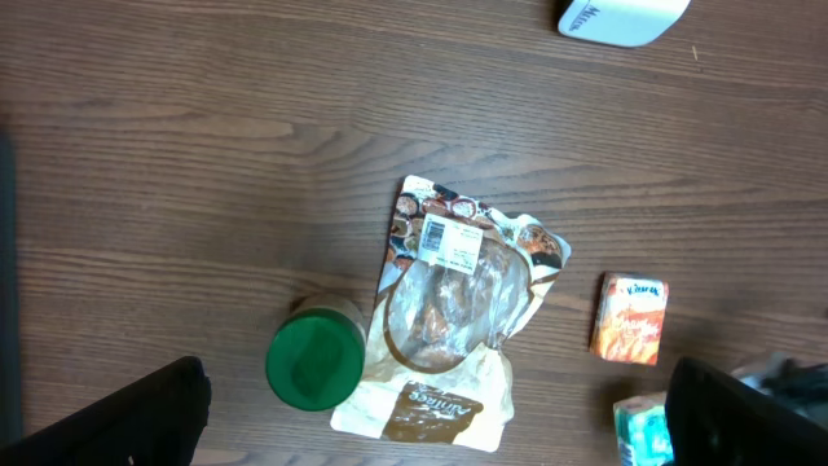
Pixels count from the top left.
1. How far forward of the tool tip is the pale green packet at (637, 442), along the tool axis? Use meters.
0.164 m
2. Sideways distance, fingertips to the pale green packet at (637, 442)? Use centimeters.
18.4 cm to the right
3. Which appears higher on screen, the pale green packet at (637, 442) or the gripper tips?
the gripper tips
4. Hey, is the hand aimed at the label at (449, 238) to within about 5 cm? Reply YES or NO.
NO
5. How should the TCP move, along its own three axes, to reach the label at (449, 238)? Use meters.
0.027 m to the right; 0.081 m down; 0.233 m forward
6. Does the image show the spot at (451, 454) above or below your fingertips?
below
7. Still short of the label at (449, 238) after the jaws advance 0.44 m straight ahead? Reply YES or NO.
NO
